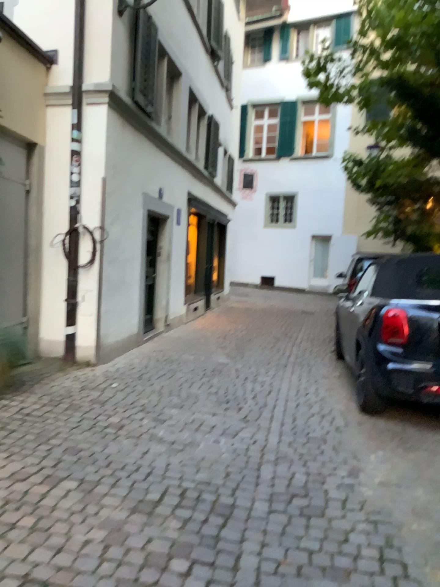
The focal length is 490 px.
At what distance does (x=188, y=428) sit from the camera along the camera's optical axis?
3637 millimetres

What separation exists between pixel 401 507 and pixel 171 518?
124 cm

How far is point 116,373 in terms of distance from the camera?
499 cm

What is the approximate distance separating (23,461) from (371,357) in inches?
105

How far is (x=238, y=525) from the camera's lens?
2.39m

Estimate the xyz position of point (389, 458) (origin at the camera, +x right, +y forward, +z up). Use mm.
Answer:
(1146, 3270, -1153)

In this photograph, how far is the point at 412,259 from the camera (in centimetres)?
427

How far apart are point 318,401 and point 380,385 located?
2.66 ft

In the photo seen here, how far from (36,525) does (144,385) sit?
2.43 m

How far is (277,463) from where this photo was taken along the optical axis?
314cm

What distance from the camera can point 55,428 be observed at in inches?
134

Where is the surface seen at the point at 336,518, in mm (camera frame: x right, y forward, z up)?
(602, 2486, -1181)

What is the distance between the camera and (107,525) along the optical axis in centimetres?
229

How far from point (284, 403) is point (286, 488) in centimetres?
167

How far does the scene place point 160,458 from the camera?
307 cm

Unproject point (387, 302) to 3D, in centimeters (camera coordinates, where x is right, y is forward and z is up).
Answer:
(140, 404, -13)

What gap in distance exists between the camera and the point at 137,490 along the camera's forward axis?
104 inches
